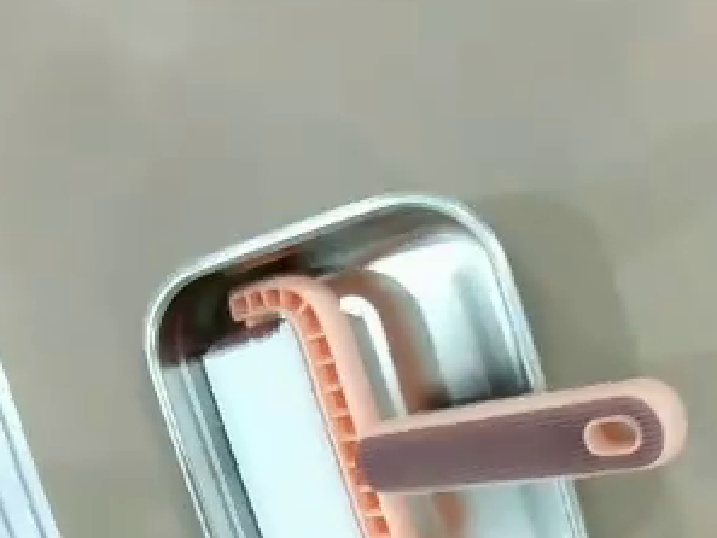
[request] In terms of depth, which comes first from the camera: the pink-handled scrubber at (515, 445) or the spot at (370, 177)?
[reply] the pink-handled scrubber at (515, 445)
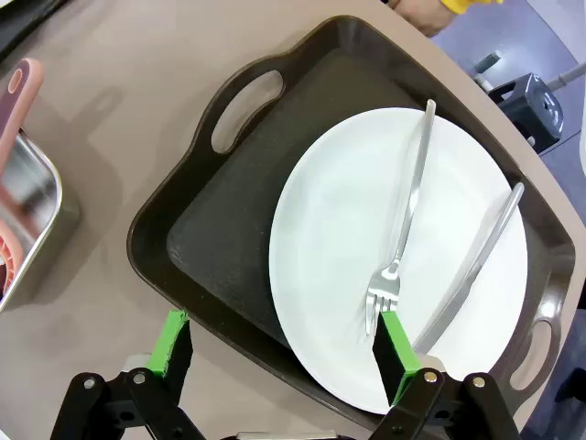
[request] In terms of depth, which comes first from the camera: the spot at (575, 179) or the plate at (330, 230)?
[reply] the plate at (330, 230)
